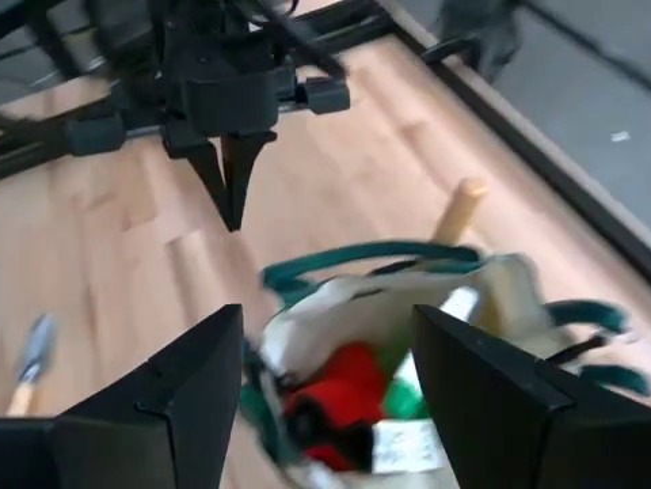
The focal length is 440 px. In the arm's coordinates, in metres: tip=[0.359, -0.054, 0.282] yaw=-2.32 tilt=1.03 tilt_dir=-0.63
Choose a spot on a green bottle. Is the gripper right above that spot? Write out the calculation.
Green bottle: pixel (403, 406)
Going straight down, the gripper lands at: (367, 456)
Gap right in the image: about 0.020 m
Gap up in the image: about 0.016 m
Image right, in the arm's axes = (cos(yaw), sin(yaw)) = (cos(-2.32), sin(-2.32)) = (-0.681, -0.732)
Image up, in the arm's axes = (-sin(yaw), cos(yaw)) = (0.732, -0.681)
Move = gap right * image right + gap up * image up = 0.020 * (-0.681, -0.732) + 0.016 * (0.732, -0.681) = (-0.002, -0.026) m
Target = tip + move = (0.359, -0.054) + (-0.002, -0.026) = (0.357, -0.080) m
Distance to move = sqrt((-0.002)^2 + (-0.026)^2) = 0.026 m
Lined up (within 0.02 m)? 0.026 >= 0.02, so no
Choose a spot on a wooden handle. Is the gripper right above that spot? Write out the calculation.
Wooden handle: pixel (469, 192)
Going straight down, the gripper lands at: (367, 456)
Gap right in the image: about 0.078 m
Gap up in the image: about 0.139 m
Image right, in the arm's axes = (cos(yaw), sin(yaw)) = (cos(-2.32), sin(-2.32)) = (-0.681, -0.732)
Image up, in the arm's axes = (-sin(yaw), cos(yaw)) = (0.732, -0.681)
Move = gap right * image right + gap up * image up = 0.078 * (-0.681, -0.732) + 0.139 * (0.732, -0.681) = (0.049, -0.152) m
Target = tip + move = (0.359, -0.054) + (0.049, -0.152) = (0.408, -0.206) m
Distance to move = sqrt(0.049^2 + (-0.152)^2) = 0.160 m
Lined up (within 0.02 m)? 0.160 >= 0.02, so no
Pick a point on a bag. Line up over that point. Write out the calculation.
Bag: pixel (343, 310)
Going straight down, the gripper lands at: (367, 456)
Gap right in the image: about -0.008 m
Gap up in the image: about 0.094 m
Image right, in the arm's axes = (cos(yaw), sin(yaw)) = (cos(-2.32), sin(-2.32)) = (-0.681, -0.732)
Image up, in the arm's axes = (-sin(yaw), cos(yaw)) = (0.732, -0.681)
Move = gap right * image right + gap up * image up = -0.008 * (-0.681, -0.732) + 0.094 * (0.732, -0.681) = (0.074, -0.058) m
Target = tip + move = (0.359, -0.054) + (0.074, -0.058) = (0.433, -0.112) m
Distance to move = sqrt(0.074^2 + (-0.058)^2) = 0.094 m
Lined up before moving (within 0.02 m)? 0.094 >= 0.02, so no
